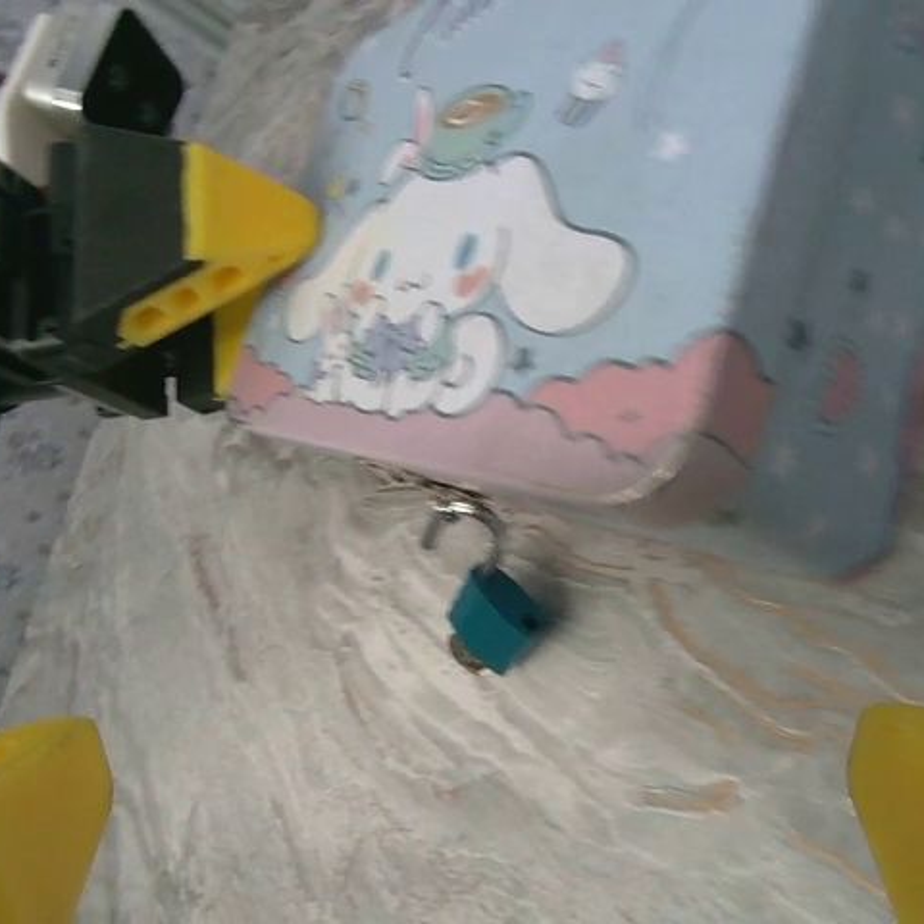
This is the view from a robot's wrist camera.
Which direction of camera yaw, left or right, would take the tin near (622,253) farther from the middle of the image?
left
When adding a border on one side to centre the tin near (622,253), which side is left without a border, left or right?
left
